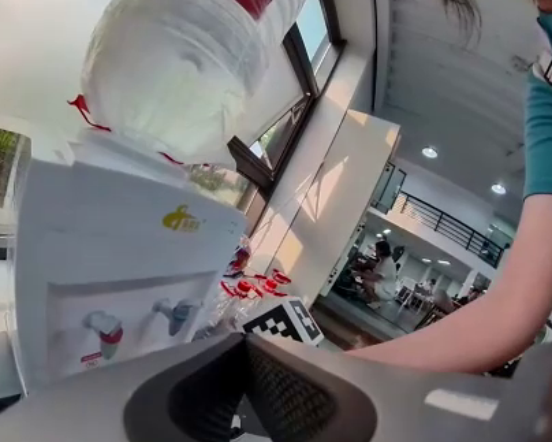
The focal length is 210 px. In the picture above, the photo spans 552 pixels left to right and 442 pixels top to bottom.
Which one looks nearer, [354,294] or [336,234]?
[336,234]

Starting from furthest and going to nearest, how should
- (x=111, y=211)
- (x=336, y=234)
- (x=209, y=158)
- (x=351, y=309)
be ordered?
(x=351, y=309) > (x=336, y=234) > (x=209, y=158) > (x=111, y=211)

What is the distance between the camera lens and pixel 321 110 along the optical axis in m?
1.54

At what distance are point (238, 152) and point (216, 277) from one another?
0.90m

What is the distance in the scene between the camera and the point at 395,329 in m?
2.65

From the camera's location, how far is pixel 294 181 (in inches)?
60.40

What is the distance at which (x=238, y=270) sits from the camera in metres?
1.21

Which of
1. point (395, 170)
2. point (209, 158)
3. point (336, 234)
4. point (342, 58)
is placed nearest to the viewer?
point (209, 158)

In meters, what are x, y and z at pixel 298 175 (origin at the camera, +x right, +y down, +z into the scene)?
(0.170, -0.334, 1.531)

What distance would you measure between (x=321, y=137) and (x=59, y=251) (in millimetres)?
1637

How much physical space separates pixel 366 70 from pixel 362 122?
0.64 metres

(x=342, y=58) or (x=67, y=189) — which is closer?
(x=67, y=189)

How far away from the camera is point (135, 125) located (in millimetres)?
178

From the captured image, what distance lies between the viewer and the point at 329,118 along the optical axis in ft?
4.98

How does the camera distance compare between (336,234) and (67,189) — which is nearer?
(67,189)

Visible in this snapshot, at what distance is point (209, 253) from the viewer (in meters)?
0.27

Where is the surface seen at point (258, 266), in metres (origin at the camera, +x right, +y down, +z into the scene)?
(-0.125, 0.341, 1.527)

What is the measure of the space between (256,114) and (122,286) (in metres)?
1.38

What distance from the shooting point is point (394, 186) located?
73.64 inches

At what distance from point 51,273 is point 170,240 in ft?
0.38

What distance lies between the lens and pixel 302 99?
5.095 ft

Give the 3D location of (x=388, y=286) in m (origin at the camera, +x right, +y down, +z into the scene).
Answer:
(1.588, 0.879, 2.674)

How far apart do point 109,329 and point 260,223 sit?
4.644 feet
